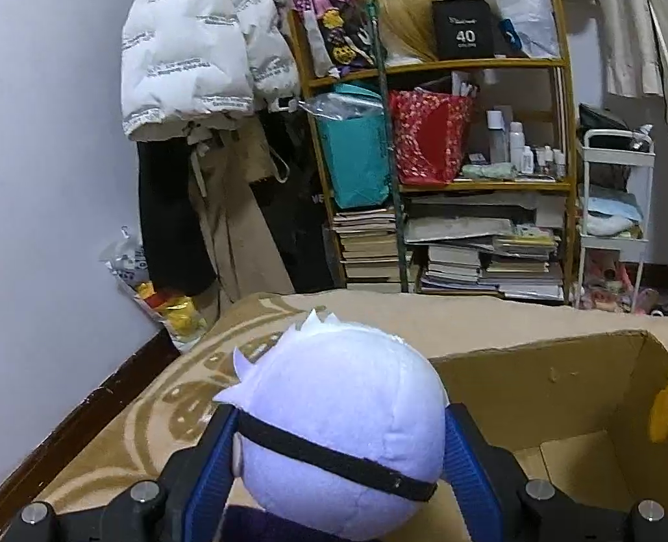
Need to know the nearer one: the spot at pixel 311,426 or the spot at pixel 238,277. Answer in a sentence.
Pretty sure it's the spot at pixel 311,426.
Need to know the nearer one: the spot at pixel 495,99 or the spot at pixel 475,390. Answer in a sentence.
Pretty sure it's the spot at pixel 475,390.
Need to know the nearer one: the spot at pixel 449,313 or the spot at pixel 374,106. Answer in a sentence.
Pretty sure it's the spot at pixel 449,313.
Need depth of the spot at pixel 268,32 from the camera. Round it. Answer in a sentence.
That's 33 in.
Please compute the straight-line distance between the spot at pixel 449,313 and the spot at pixel 374,106. Round it. Answer in a sentence.
I get 25 in.
Not the pixel distance, the real one: how far is the spot at pixel 238,277 from the spot at pixel 495,99? Round it. Answer in a sentence.
My estimate is 38 in.
